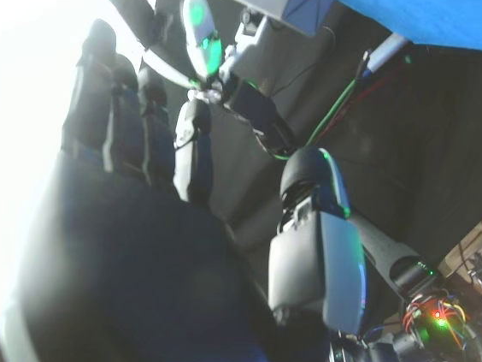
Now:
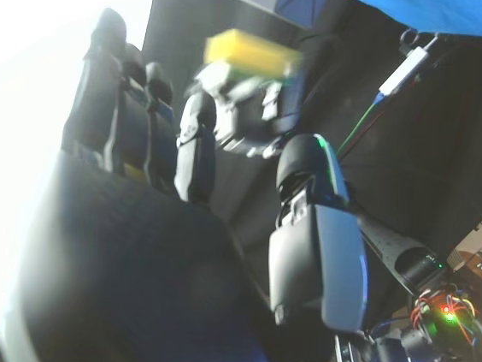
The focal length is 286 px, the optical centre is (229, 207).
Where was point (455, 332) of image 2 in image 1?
[446, 337]
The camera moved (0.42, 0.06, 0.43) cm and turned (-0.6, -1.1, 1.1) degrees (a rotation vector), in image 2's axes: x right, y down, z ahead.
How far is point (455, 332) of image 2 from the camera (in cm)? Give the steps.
In image 1: (446, 337)
Lens distortion: too large to triangulate
Depth by eye: about 42.4 cm
